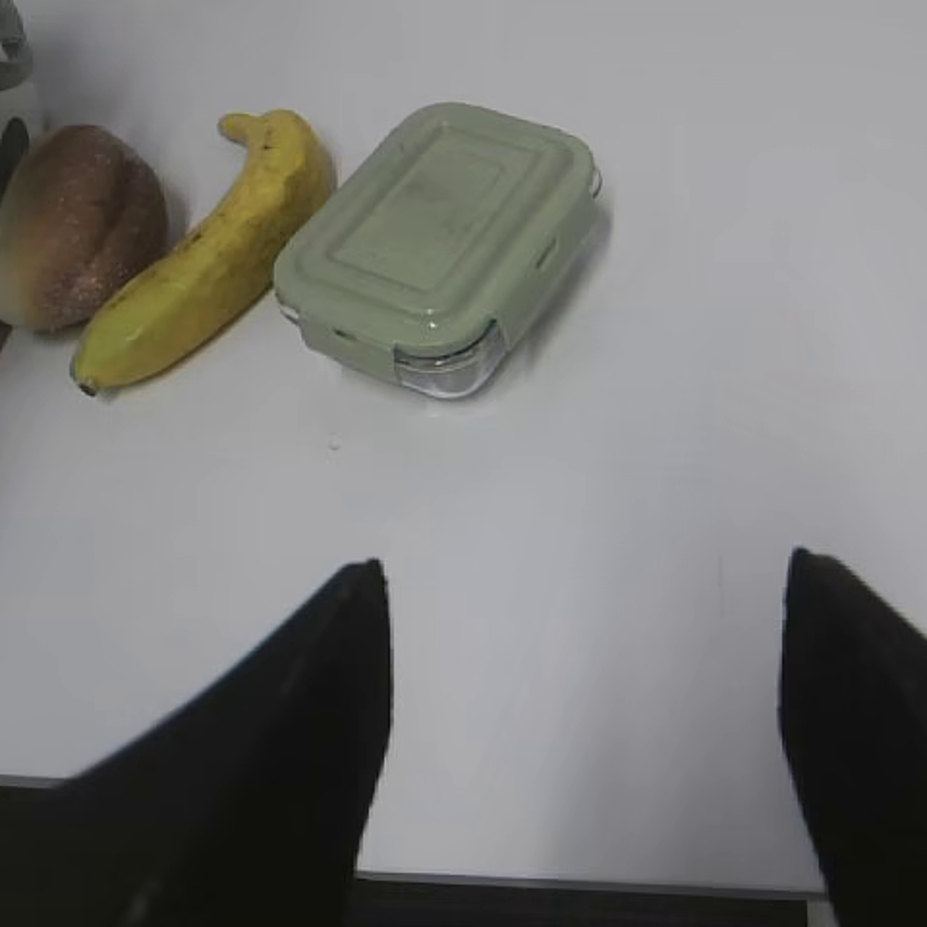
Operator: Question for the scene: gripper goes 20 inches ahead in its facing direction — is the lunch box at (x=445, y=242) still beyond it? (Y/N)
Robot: N
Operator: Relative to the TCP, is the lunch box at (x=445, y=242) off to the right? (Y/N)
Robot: N
